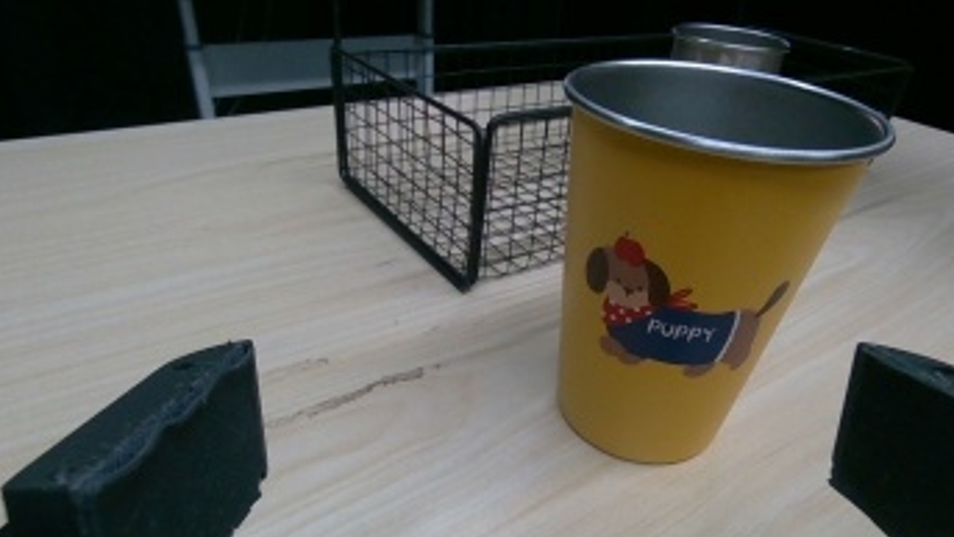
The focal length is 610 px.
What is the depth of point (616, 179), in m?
0.15
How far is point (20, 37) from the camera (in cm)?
160.8
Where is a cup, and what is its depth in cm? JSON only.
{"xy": [705, 262], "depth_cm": 15.0}
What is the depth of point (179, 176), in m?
0.36
